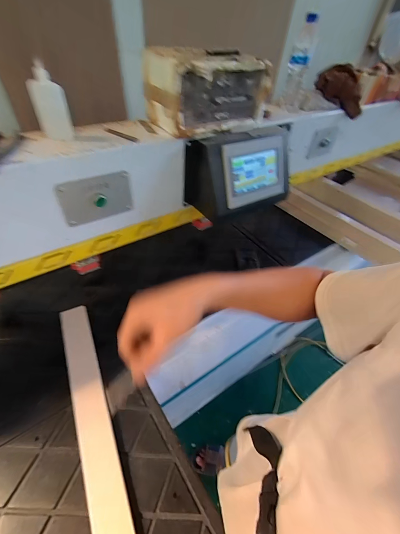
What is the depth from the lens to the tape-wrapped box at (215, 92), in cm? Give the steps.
Opposite edges: (143, 88), (271, 88)
Physical size across the view ≈ 30.2 cm
Size in the image = 271 − 143 = 128 px
Focal length ≈ 250 px
Depth = focal length × physical size ÷ size in the image = 250 × 30.2 ÷ 128 = 59.0 cm
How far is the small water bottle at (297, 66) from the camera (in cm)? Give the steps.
Opposite edges: (313, 12), (285, 109)
Physical size across the view ≈ 29.7 cm
Size in the image = √((313 − 285)² + (109 − 12)²) = 101 px
Depth = focal length × physical size ÷ size in the image = 250 × 29.7 ÷ 101 = 73.5 cm
